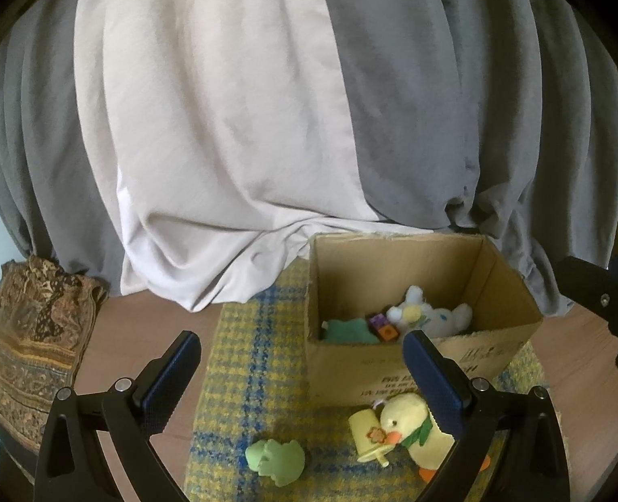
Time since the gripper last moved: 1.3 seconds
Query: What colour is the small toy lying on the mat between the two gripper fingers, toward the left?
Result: light green
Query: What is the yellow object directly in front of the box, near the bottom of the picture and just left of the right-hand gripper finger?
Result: a plush duck toy
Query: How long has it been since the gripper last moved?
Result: It has been 1.3 seconds since the gripper last moved.
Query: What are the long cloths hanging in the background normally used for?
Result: They are normally used to cover a window and block light or give privacy.
Query: What depth does the camera see the plaid mat at pixel (256, 351) at, in mm? Just the number.
Result: 340
